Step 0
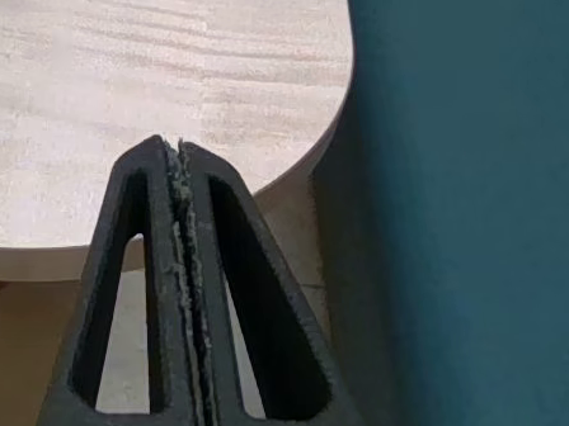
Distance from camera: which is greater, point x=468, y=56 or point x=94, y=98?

Point x=468, y=56

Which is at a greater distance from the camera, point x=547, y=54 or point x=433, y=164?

Point x=547, y=54

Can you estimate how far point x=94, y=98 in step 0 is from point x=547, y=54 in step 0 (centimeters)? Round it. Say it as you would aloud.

Seventy-two centimetres

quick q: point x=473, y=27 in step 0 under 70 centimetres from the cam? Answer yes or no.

No

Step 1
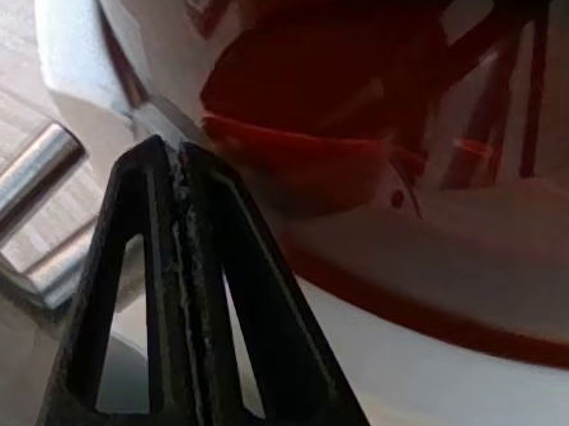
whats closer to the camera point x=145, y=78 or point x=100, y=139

Point x=145, y=78

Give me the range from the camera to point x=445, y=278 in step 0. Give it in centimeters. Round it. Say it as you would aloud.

Seventy-three centimetres

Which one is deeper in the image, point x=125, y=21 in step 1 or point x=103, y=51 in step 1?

Point x=103, y=51 in step 1

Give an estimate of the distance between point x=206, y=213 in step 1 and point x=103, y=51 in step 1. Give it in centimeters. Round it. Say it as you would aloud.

Five centimetres

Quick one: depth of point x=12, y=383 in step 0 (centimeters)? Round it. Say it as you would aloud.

Ninety-nine centimetres

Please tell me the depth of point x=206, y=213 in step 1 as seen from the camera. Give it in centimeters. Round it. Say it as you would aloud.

Eleven centimetres

